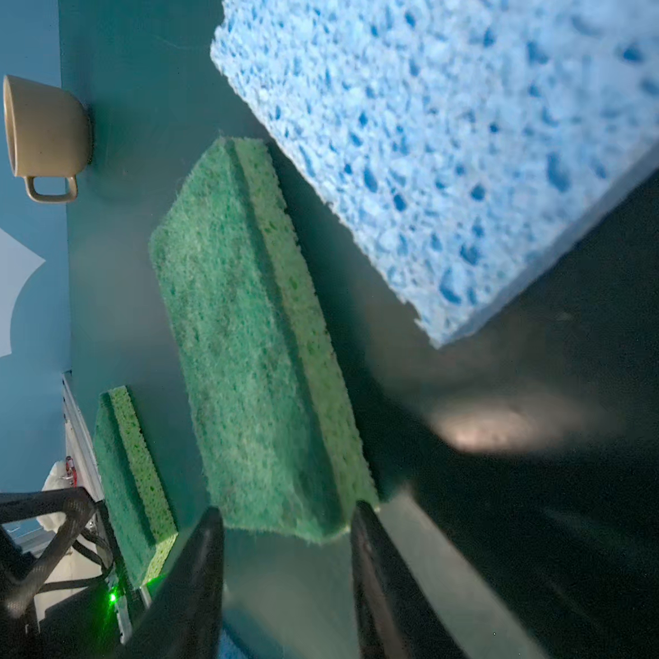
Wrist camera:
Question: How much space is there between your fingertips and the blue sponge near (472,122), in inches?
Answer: 3.7 in

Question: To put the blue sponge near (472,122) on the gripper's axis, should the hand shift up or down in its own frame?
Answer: up

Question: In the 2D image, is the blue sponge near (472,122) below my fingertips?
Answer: no

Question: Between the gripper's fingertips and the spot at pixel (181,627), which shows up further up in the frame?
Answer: the gripper's fingertips

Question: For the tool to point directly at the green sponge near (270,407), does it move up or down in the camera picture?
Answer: up

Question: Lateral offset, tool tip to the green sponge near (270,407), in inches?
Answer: left by 0.1 in

